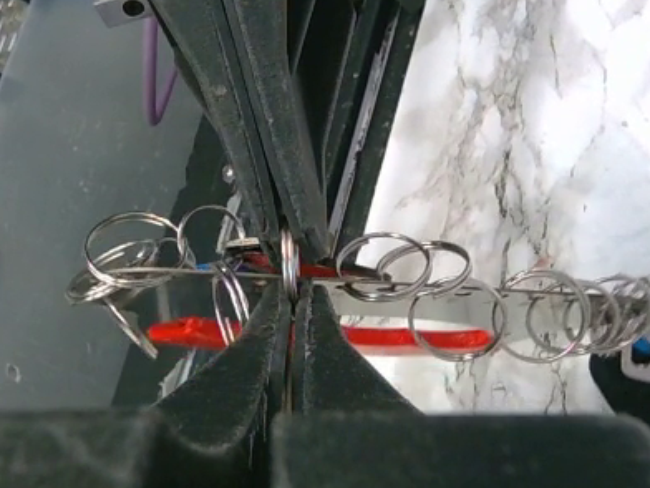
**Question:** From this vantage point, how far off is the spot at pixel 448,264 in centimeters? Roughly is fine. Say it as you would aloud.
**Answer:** twenty-eight centimetres

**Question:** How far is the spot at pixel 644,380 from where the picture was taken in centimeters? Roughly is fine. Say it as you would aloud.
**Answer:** twenty-one centimetres

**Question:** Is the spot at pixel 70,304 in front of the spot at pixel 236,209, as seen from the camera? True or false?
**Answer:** false

